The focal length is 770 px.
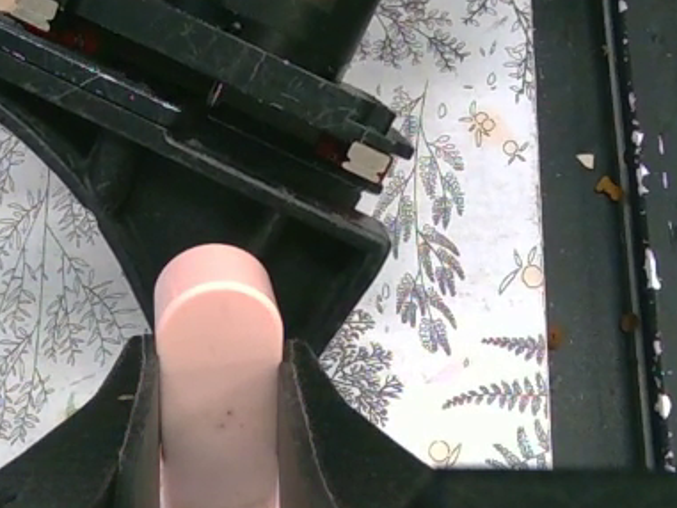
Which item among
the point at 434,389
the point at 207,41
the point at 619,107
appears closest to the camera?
the point at 207,41

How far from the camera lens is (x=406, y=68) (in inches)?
12.68

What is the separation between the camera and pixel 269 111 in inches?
6.75

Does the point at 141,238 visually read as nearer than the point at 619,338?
Yes

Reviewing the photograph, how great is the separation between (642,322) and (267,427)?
193mm

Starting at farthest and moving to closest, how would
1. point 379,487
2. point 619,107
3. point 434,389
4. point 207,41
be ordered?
point 619,107, point 434,389, point 207,41, point 379,487

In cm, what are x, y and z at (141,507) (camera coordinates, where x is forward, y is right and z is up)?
(7.4, -2.0, -2.5)

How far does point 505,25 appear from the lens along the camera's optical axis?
32.3 centimetres

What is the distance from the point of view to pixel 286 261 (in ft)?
0.580

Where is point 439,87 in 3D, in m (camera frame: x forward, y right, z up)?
(0.318, 0.040, 0.068)

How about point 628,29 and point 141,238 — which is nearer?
point 141,238

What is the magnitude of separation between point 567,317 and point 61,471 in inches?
9.45

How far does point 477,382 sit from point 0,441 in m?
0.187

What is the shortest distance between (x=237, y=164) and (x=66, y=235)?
178 millimetres

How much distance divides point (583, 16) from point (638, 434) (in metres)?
0.166

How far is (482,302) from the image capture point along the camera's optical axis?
0.293m

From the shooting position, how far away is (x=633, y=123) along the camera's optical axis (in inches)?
12.06

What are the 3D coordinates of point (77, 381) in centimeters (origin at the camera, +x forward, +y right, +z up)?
(29.7, -10.5, -5.1)

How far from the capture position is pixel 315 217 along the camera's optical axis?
0.533 feet

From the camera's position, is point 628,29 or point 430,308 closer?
point 430,308

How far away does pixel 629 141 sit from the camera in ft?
1.003

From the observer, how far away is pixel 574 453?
0.913 ft
